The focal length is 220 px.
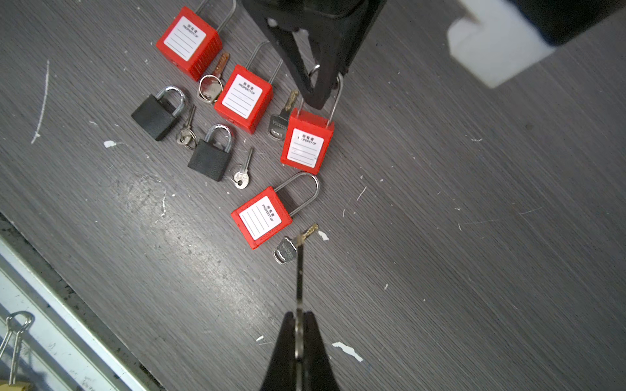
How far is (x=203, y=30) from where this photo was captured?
20.6 cm

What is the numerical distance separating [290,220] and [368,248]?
0.089 m

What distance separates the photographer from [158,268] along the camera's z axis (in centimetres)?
21.9

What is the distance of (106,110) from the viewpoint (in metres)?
0.220

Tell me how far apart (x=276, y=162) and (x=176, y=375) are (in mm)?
221

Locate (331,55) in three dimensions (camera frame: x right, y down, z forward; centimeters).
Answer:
(1.8, -7.7, 12.7)

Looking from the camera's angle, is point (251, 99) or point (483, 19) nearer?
point (483, 19)

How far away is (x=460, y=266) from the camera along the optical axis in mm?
233

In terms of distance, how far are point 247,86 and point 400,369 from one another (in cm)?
30.6

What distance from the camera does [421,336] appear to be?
22.9cm

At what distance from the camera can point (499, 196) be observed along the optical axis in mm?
236

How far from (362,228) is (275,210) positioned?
0.092 m

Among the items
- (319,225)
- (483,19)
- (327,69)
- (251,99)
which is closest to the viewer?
(483,19)

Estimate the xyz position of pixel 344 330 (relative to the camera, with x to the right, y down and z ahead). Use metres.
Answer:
(0.047, 0.128, 0.225)

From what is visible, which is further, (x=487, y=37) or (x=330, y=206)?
(x=330, y=206)

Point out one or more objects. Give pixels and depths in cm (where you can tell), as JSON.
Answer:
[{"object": "key", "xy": [299, 270]}, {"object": "red padlock", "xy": [306, 145], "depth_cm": 20.6}]

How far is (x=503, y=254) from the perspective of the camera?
9.26 inches

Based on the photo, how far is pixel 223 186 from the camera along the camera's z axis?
223 millimetres
